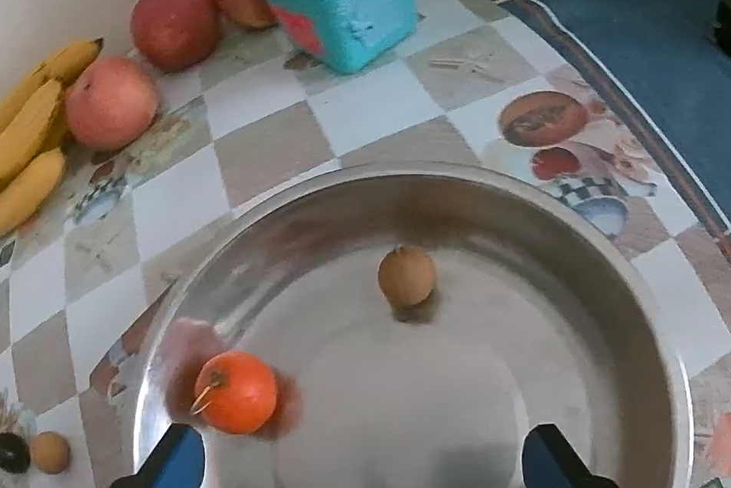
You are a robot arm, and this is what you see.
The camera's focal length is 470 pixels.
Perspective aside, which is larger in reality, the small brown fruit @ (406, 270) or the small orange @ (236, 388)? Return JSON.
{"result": "small orange"}
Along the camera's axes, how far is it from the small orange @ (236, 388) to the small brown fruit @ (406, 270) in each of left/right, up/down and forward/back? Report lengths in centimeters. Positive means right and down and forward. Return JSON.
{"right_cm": 7.1, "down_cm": -4.9, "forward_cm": 0.6}
